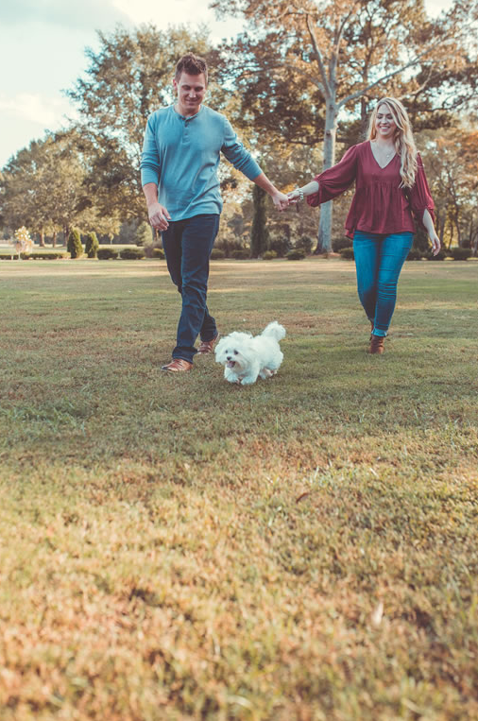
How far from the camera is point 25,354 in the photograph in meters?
4.84

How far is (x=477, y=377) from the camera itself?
13.6ft

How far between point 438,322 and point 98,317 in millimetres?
4466

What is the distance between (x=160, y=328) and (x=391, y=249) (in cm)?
282

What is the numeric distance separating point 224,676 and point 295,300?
8.45 metres

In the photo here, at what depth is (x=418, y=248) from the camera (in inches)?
1269

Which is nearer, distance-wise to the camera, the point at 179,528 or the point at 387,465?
the point at 179,528

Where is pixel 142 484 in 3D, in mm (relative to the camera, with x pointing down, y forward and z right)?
(516, 2260, -404)

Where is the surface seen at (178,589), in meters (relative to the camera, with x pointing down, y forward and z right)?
(0.67, 1.59, -0.18)

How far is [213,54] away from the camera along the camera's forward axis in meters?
27.7

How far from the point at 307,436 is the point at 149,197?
96.5 inches

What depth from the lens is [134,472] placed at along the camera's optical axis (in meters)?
2.36

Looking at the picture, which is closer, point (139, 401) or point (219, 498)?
point (219, 498)

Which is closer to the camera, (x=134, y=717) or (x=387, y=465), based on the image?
(x=134, y=717)

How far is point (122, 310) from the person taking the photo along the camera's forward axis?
812cm

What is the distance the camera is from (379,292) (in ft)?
16.8

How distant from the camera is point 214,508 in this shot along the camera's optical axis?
2066 mm

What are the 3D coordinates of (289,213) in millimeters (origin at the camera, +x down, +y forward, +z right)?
(-12888, 47527, 4419)

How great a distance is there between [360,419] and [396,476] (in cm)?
82

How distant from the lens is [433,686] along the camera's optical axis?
1275 millimetres

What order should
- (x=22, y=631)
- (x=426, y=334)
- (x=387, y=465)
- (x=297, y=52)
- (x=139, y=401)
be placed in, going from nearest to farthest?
(x=22, y=631)
(x=387, y=465)
(x=139, y=401)
(x=426, y=334)
(x=297, y=52)

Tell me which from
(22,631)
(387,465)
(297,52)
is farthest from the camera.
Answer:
(297,52)

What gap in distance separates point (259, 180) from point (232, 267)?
17598 mm
